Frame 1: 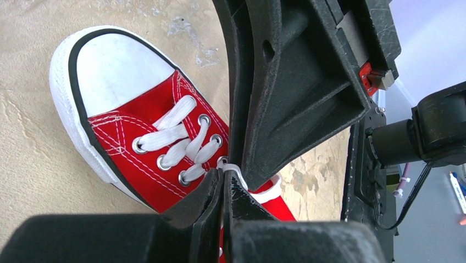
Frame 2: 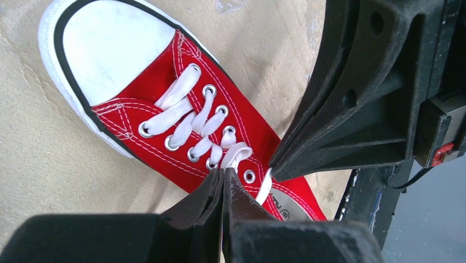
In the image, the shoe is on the left.
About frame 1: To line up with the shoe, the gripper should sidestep left.
